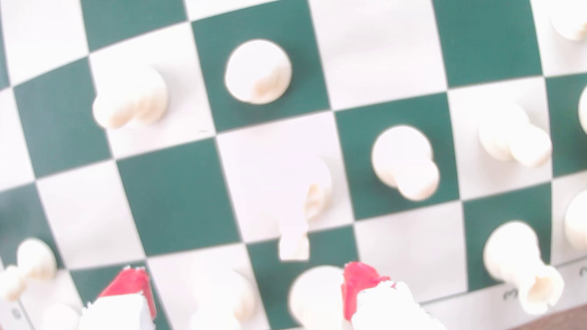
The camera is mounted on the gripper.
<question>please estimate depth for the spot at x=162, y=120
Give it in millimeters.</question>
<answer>Maybe 146 mm.</answer>
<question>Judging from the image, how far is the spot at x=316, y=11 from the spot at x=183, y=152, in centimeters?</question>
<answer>Around 6.0 cm, point to point.</answer>
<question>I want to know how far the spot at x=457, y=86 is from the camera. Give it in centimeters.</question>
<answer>The camera is 14.0 cm from the spot at x=457, y=86.</answer>
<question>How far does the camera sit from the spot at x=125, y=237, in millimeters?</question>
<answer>About 158 mm from the camera.</answer>
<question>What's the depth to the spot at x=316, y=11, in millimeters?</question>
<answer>Roughly 135 mm from the viewpoint.</answer>
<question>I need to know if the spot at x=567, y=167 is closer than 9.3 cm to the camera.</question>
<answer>no</answer>
